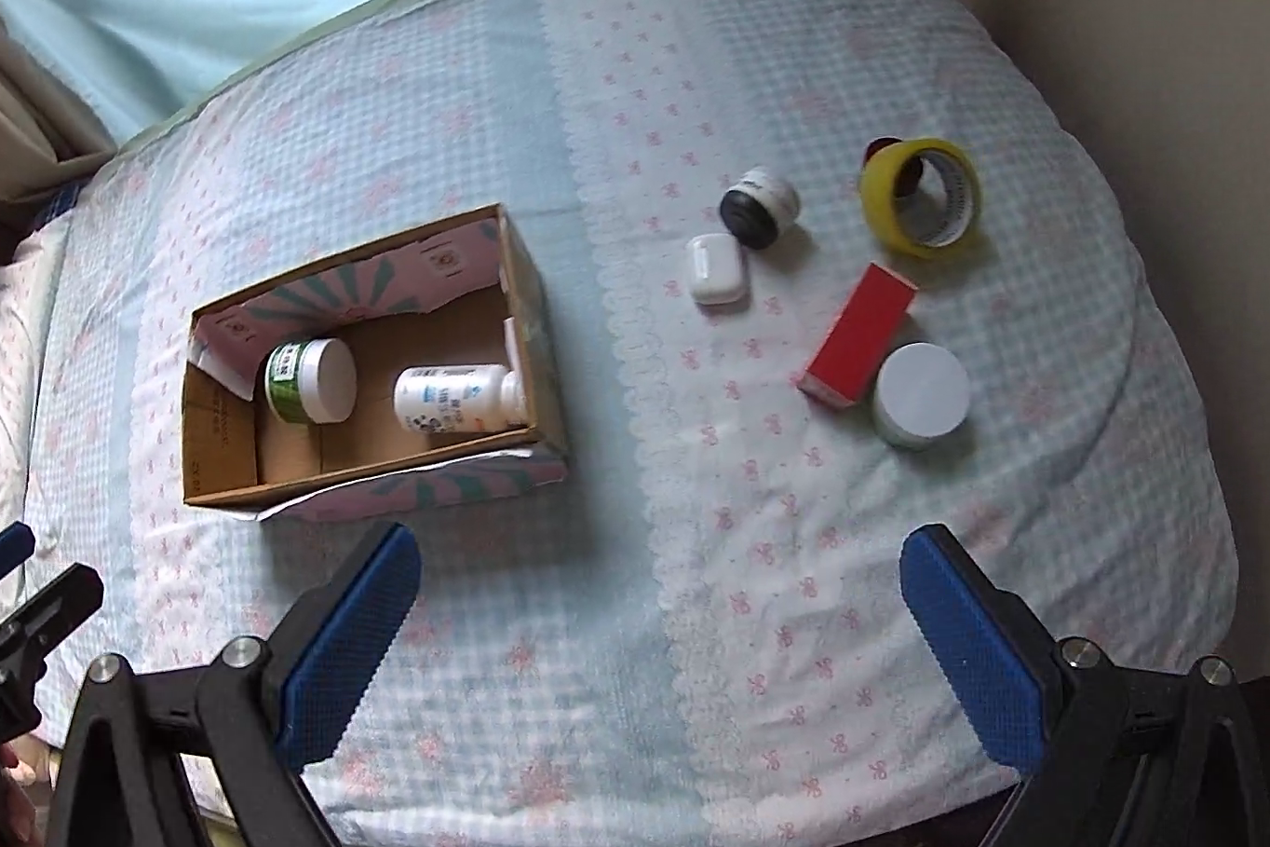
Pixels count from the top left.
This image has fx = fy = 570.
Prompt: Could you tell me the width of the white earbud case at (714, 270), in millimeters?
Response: It's about 44 mm across.

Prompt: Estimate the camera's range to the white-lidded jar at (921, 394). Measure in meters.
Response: Somewhere near 0.361 m.

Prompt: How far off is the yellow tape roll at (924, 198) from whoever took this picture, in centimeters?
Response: About 44.6 cm.

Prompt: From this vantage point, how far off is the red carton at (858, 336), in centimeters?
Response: Looks like 38.5 cm.

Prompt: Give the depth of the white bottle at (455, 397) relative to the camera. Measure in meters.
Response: I'd say 0.388 m.

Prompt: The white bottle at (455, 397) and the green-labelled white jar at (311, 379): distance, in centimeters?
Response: Looks like 12.6 cm.

